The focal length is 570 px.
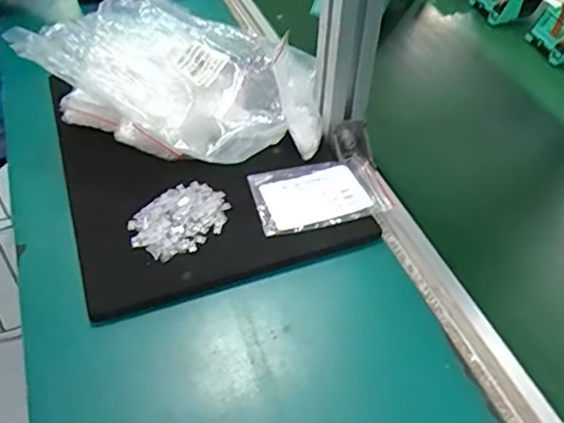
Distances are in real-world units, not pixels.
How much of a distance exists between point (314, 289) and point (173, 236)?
129 mm

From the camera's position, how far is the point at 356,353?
1.364ft

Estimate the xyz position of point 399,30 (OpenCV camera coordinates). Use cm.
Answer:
(17.5, -26.8, 84.7)

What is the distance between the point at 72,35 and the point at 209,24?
0.158 meters

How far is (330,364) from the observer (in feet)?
1.357

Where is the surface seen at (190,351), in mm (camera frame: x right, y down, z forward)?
(-67, 102, 414)

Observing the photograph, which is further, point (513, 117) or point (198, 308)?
point (513, 117)

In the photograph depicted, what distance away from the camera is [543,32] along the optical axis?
2.426 feet

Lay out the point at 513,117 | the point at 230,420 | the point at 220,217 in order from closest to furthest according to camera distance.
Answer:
1. the point at 230,420
2. the point at 220,217
3. the point at 513,117

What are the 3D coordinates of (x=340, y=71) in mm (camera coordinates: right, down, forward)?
(53, -127, 519)

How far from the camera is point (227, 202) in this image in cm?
52.0

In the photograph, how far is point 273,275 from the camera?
46.5 cm

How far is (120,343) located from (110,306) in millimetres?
33

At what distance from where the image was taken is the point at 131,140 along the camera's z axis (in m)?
0.545

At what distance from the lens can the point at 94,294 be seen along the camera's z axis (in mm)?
448

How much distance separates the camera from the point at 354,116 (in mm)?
556

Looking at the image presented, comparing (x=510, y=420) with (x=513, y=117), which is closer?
(x=510, y=420)

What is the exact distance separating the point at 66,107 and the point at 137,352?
0.895 ft

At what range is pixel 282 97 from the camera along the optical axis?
1.792ft

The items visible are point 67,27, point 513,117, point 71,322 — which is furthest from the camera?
point 513,117

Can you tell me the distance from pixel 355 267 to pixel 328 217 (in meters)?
0.055

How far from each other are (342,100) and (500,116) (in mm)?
270

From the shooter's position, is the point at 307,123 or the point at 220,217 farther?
the point at 307,123
